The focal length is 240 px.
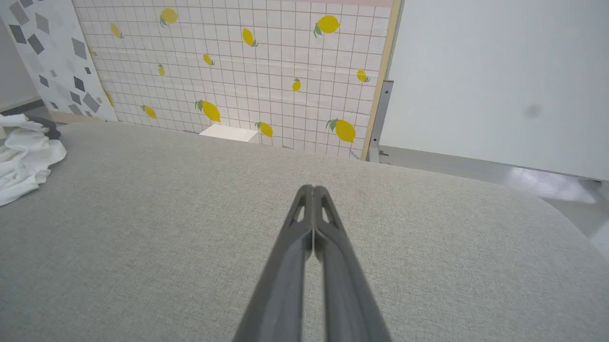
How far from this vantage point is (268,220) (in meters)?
0.29

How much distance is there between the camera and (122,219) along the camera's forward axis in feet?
0.92

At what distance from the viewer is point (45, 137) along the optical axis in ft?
1.22

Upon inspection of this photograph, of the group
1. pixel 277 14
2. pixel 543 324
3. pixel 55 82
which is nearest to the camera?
pixel 543 324

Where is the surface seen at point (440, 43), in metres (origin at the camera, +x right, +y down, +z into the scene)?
(0.502, -0.468, 0.850)

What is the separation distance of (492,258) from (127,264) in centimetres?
39.9

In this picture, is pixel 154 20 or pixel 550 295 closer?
pixel 550 295

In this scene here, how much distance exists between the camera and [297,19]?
76.1cm

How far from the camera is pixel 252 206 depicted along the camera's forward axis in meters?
0.31

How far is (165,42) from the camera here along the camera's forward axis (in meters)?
0.91

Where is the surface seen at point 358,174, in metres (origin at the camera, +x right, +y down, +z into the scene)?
(0.091, 0.008, 0.394)

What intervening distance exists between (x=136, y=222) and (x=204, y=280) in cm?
12.9

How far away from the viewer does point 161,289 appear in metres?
0.21

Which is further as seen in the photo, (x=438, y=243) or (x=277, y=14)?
(x=277, y=14)

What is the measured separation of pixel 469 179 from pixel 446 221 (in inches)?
6.27

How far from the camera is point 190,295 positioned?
0.21 meters

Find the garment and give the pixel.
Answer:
(21, 161)

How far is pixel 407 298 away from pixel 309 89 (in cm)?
78.4
